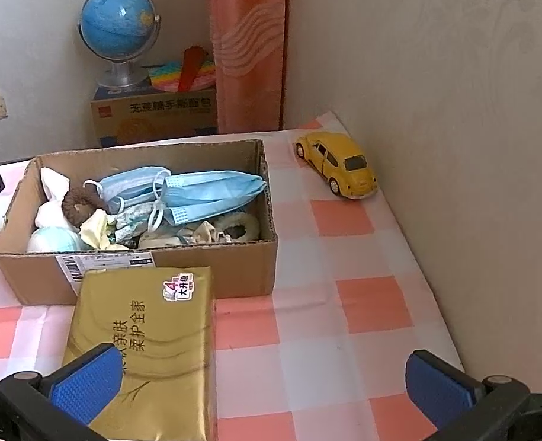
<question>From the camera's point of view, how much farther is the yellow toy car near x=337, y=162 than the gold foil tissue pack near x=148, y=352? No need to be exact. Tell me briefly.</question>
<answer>208 mm behind.</answer>
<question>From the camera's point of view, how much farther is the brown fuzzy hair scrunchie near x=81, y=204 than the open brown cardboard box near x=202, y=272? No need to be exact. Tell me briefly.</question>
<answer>74 mm behind.</answer>
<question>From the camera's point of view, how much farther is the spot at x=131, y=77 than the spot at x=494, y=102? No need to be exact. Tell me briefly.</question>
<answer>862 mm behind.</answer>
